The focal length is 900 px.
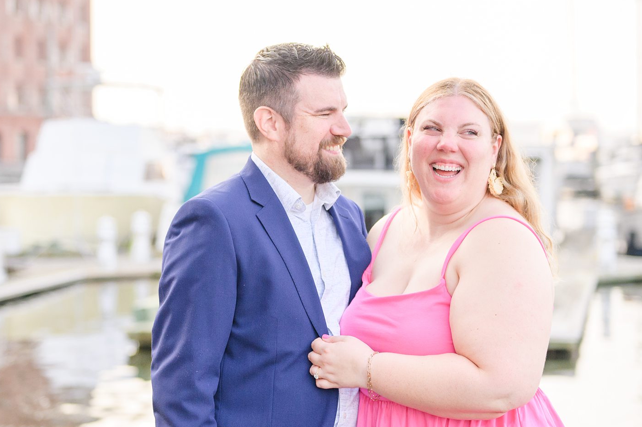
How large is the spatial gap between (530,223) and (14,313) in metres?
11.9

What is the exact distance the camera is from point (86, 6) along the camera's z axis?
6051cm

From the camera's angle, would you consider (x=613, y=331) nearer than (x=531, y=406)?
No

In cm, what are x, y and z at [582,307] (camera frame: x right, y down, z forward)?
(336, 120, 1166)

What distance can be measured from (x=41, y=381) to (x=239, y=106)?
23.3 feet

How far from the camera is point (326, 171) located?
2.83 metres

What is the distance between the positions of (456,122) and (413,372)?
0.74 metres

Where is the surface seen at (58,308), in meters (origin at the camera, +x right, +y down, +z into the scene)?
(-4.02, 1.45, 13.73)

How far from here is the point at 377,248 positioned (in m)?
3.10

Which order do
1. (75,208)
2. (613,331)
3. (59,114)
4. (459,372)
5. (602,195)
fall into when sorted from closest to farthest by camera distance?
(459,372), (613,331), (75,208), (59,114), (602,195)

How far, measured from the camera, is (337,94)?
2.77m

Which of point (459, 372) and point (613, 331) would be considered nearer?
point (459, 372)

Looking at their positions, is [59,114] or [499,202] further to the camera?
[59,114]

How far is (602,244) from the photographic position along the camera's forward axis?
15.9m

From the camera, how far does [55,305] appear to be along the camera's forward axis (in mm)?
13951

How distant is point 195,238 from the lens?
262 cm

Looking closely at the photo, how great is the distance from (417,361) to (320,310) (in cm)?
35

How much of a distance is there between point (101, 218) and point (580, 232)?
11.7m

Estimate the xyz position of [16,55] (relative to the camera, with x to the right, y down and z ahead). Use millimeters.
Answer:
(-18913, -9854, 55383)

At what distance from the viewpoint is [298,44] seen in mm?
2758

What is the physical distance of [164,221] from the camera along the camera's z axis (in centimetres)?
1716

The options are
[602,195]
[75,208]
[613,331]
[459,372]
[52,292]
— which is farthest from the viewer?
[602,195]

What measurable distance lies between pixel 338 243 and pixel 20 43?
56.9m
